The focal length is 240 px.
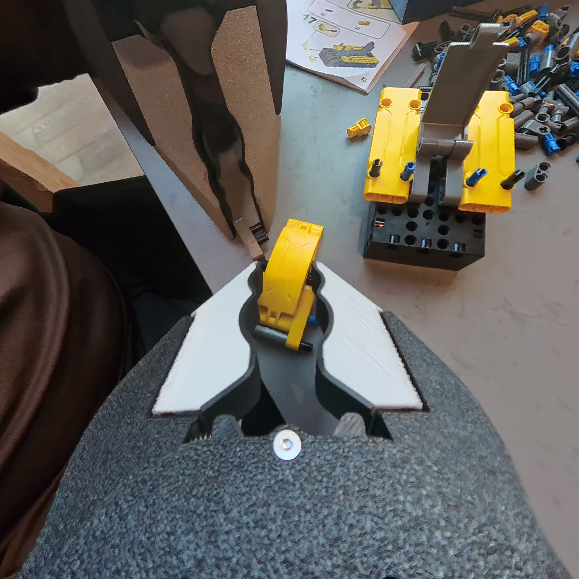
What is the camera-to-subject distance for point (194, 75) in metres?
0.131

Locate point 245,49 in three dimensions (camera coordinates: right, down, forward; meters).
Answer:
(-0.020, -0.111, 0.113)

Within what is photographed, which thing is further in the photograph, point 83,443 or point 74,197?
point 74,197

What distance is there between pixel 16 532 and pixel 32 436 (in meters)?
0.092

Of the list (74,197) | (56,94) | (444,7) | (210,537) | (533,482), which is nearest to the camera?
(210,537)

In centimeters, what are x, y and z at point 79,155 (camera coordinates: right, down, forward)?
(-97.8, -62.5, 113.2)

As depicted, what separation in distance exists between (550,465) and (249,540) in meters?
0.161

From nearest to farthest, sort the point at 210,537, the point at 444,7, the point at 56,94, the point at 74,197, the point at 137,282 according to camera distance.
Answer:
the point at 210,537
the point at 444,7
the point at 137,282
the point at 74,197
the point at 56,94

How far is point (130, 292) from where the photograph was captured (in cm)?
29.6

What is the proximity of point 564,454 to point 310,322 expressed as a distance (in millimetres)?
138

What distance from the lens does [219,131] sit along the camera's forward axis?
0.630 ft

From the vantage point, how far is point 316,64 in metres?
0.195

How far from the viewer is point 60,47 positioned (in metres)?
0.211

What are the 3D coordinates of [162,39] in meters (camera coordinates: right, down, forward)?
(-0.060, -0.118, 0.114)

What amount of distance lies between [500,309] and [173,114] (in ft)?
0.671

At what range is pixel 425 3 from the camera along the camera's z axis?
0.609 ft

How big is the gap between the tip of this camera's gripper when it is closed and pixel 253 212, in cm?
5.2

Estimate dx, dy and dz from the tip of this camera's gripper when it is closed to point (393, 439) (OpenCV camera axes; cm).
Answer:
(2.4, 4.9, -9.6)

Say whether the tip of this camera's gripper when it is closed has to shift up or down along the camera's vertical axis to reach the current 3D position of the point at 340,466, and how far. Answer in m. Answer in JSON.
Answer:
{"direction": "down", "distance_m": 0.049}

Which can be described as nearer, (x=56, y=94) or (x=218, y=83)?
(x=218, y=83)

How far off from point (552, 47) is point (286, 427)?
1.003 feet

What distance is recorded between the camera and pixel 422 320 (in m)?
0.142

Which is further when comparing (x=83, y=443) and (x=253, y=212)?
(x=253, y=212)

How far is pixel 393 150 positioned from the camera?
13.5 cm

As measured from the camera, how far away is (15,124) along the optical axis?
1235 mm

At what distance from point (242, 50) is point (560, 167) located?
0.202m

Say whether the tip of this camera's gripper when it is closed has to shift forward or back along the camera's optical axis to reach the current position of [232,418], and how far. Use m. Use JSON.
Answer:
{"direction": "back", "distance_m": 0.093}
